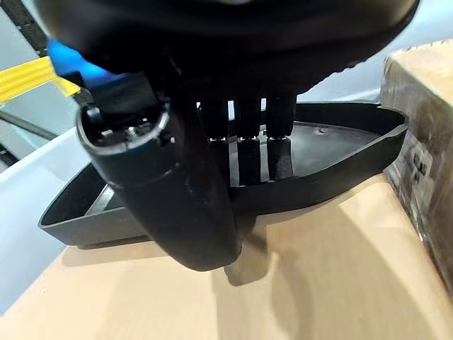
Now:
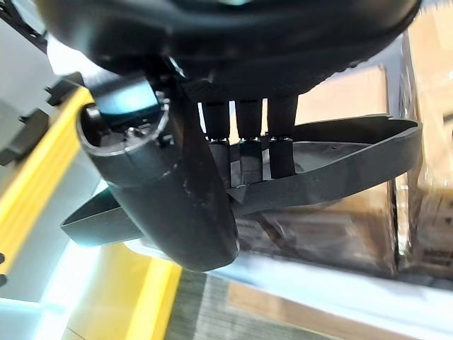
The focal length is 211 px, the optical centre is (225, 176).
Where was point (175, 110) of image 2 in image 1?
on the gripper
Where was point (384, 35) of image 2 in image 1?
on the gripper
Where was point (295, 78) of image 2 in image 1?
on the gripper
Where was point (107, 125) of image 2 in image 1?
on the gripper
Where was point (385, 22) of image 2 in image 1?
on the gripper
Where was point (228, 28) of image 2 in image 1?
on the gripper
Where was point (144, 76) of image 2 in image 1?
on the gripper
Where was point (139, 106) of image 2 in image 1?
moved
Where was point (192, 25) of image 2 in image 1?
on the gripper
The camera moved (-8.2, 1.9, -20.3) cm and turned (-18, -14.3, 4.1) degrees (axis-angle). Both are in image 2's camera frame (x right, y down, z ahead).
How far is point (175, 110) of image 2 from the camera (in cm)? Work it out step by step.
Match in image 1: it moves with the camera, so can't triangulate
Estimated depth ≈ 5.4 cm
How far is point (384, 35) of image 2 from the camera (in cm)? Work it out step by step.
Match in image 1: it moves with the camera, so can't triangulate
Estimated depth ≈ 4.6 cm
